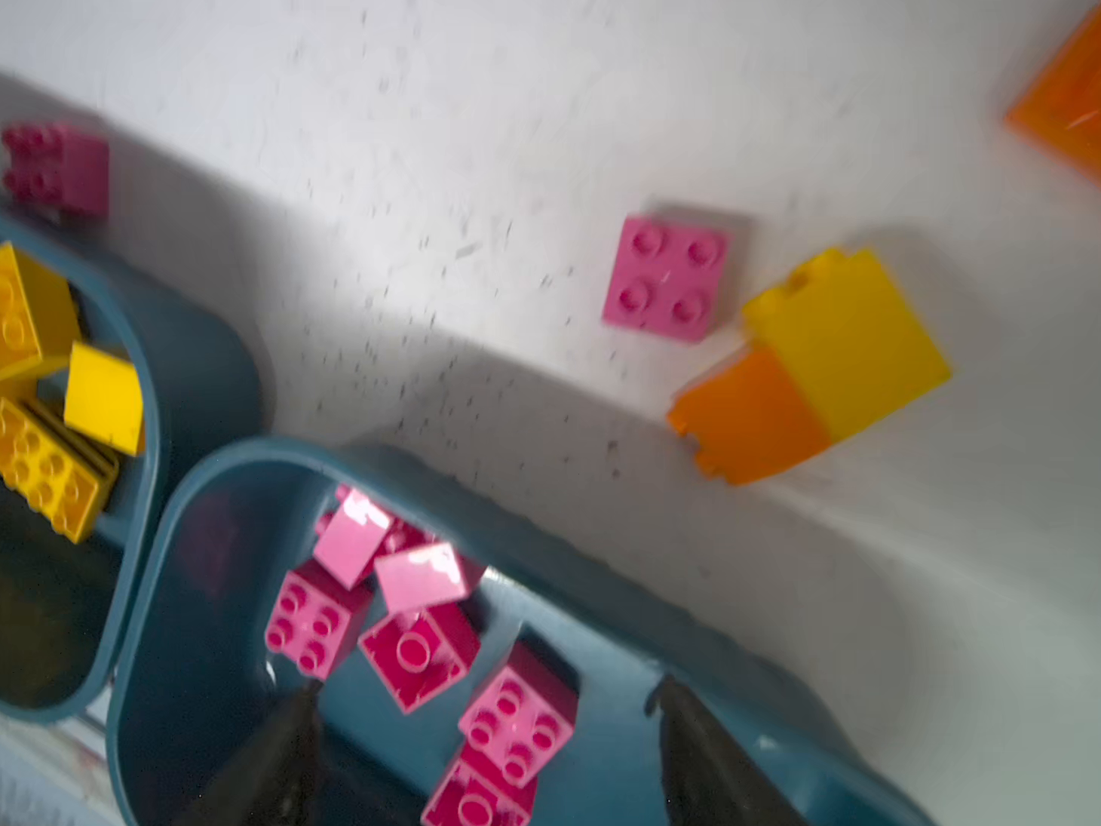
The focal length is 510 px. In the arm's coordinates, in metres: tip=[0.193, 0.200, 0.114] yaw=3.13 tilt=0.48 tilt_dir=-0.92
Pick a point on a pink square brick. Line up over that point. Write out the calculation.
Pink square brick: pixel (668, 259)
Going straight down, the gripper lands at: (568, 539)
Offset right in the picture ≈ 0.032 m
Offset up in the picture ≈ 0.090 m
Picture right, in the arm's axes = (cos(yaw), sin(yaw)) = (cos(3.13), sin(3.13)) = (-1.000, 0.012)
Picture up, in the arm's axes = (-sin(yaw), cos(yaw)) = (-0.012, -1.000)
Move = offset right × picture right + offset up × picture up = 0.032 × (-1.000, 0.012) + 0.090 × (-0.012, -1.000) = (-0.033, -0.090) m
Target = tip + move = (0.193, 0.200) + (-0.033, -0.090) = (0.160, 0.110) m
Distance to move = √((-0.033)² + (-0.090)²) = 0.096 m
Lined up to begin with (within 0.02 m)? 0.096 ≥ 0.02, so no
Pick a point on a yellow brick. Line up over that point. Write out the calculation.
Yellow brick: pixel (849, 340)
Going straight down, the gripper lands at: (568, 539)
Offset right in the picture ≈ 0.077 m
Offset up in the picture ≈ 0.066 m
Picture right, in the arm's axes = (cos(yaw), sin(yaw)) = (cos(3.13), sin(3.13)) = (-1.000, 0.012)
Picture up, in the arm's axes = (-sin(yaw), cos(yaw)) = (-0.012, -1.000)
Move = offset right × picture right + offset up × picture up = 0.077 × (-1.000, 0.012) + 0.066 × (-0.012, -1.000) = (-0.078, -0.065) m
Target = tip + move = (0.193, 0.200) + (-0.078, -0.065) = (0.115, 0.135) m
Distance to move = √((-0.078)² + (-0.065)²) = 0.102 m
Lined up to begin with (within 0.02 m)? 0.102 ≥ 0.02, so no
